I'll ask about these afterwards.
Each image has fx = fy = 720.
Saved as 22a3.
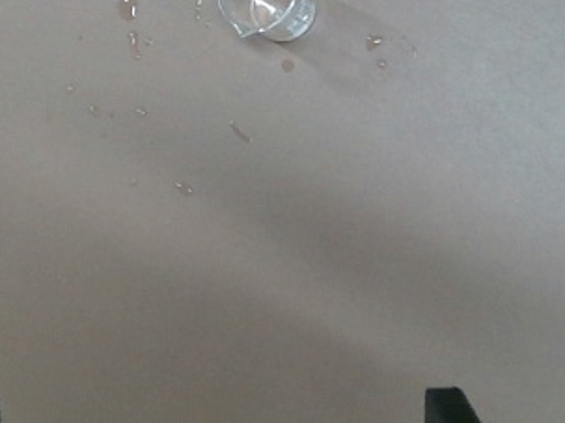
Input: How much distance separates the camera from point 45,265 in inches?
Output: 21.4 inches.
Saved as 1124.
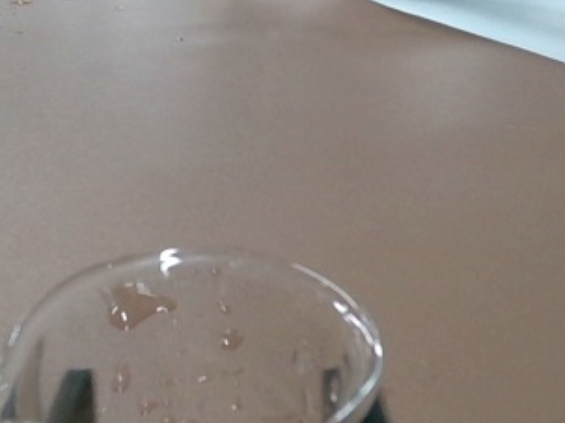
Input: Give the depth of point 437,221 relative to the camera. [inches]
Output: 10.8 inches.
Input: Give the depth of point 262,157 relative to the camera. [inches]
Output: 12.8 inches.
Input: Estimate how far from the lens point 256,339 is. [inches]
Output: 6.1 inches.
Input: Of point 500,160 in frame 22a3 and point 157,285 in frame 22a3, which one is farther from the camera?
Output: Point 157,285 in frame 22a3.
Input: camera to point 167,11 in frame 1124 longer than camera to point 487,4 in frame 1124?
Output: No.
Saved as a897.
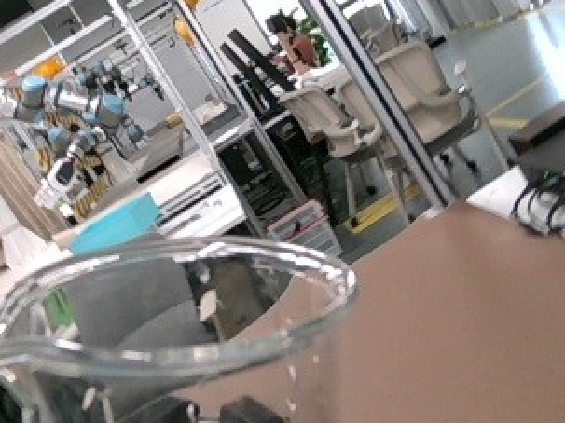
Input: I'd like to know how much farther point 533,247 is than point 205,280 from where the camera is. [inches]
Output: 34.6 inches.
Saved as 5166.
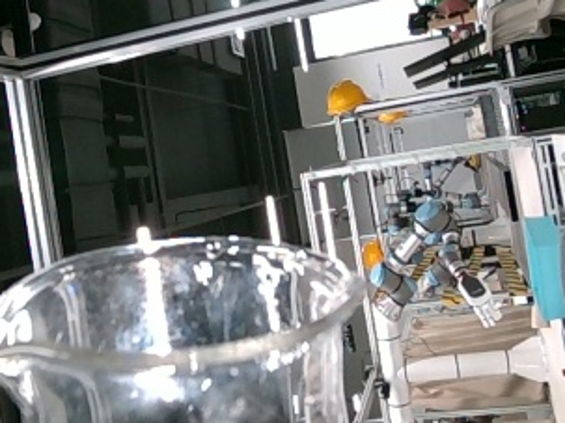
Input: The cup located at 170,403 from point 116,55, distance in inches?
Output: 49.8 inches.
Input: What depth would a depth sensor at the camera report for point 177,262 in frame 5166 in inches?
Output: 5.3 inches.
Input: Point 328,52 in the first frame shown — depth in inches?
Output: 18.5 inches.
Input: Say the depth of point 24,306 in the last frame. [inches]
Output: 4.5 inches.
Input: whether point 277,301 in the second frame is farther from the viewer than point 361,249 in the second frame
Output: No.
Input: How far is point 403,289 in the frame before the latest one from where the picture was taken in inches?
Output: 44.5 inches.
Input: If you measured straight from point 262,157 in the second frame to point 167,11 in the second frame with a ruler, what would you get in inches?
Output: 13.5 inches.
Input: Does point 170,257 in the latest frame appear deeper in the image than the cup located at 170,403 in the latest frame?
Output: Yes.
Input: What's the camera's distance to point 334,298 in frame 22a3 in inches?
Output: 19.0 inches.
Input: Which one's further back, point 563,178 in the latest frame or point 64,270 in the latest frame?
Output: Point 563,178 in the latest frame.
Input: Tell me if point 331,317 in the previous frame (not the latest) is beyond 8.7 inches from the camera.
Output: No.
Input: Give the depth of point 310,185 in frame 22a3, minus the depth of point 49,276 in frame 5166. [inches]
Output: 14.0 inches.
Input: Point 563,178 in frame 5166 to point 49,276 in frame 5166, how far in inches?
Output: 104.8 inches.
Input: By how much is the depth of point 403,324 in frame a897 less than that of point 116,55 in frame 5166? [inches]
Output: 10.2 inches.
